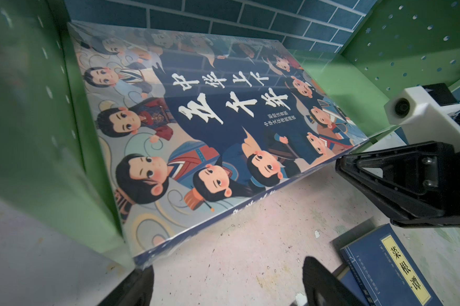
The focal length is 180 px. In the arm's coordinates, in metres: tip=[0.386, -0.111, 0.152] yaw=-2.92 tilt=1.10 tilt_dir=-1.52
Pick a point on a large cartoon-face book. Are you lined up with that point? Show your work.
Large cartoon-face book: at (216, 120)
Spot straight below the gripper: (187, 283)
Error right in the image ≈ -0.010 m (measured parallel to the ground, though from here the point appears right of the landing spot)
Error up in the image ≈ 0.090 m
Image right, in the arm's axes = (cos(yaw), sin(yaw)) = (cos(-2.92), sin(-2.92)) = (-0.976, -0.220)
Image up, in the arm's axes = (-sin(yaw), cos(yaw)) = (0.220, -0.976)
Move = error right × image right + error up × image up = -0.010 × (-0.976, -0.220) + 0.090 × (0.220, -0.976) = (0.030, -0.086) m
Target = tip + move = (0.386, -0.111) + (0.030, -0.086) = (0.416, -0.197) m
Length of the move = √(0.030² + (-0.086)²) = 0.091 m
Lined up (within 0.02 m)? 0.091 ≥ 0.02, so no
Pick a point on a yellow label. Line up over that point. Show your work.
Yellow label: at (406, 269)
Spot straight below the gripper: (187, 283)
Error right in the image ≈ 0.351 m
Error up in the image ≈ 0.017 m
Image right, in the arm's axes = (cos(yaw), sin(yaw)) = (cos(-2.92), sin(-2.92)) = (-0.976, -0.220)
Image up, in the arm's axes = (-sin(yaw), cos(yaw)) = (0.220, -0.976)
Move = error right × image right + error up × image up = 0.351 × (-0.976, -0.220) + 0.017 × (0.220, -0.976) = (-0.339, -0.094) m
Target = tip + move = (0.386, -0.111) + (-0.339, -0.094) = (0.047, -0.205) m
Length of the move = √((-0.339)² + (-0.094)²) = 0.352 m
Lined up already (within 0.02 m)? 0.352 ≥ 0.02, so no
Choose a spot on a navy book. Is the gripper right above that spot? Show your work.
Navy book: at (388, 276)
Spot straight below the gripper: (187, 283)
Error right in the image ≈ 0.306 m
Error up in the image ≈ 0.008 m
Image right, in the arm's axes = (cos(yaw), sin(yaw)) = (cos(-2.92), sin(-2.92)) = (-0.976, -0.220)
Image up, in the arm's axes = (-sin(yaw), cos(yaw)) = (0.220, -0.976)
Move = error right × image right + error up × image up = 0.306 × (-0.976, -0.220) + 0.008 × (0.220, -0.976) = (-0.297, -0.075) m
Target = tip + move = (0.386, -0.111) + (-0.297, -0.075) = (0.089, -0.186) m
Length of the move = √((-0.297)² + (-0.075)²) = 0.306 m
Lined up (within 0.02 m)? 0.306 ≥ 0.02, so no
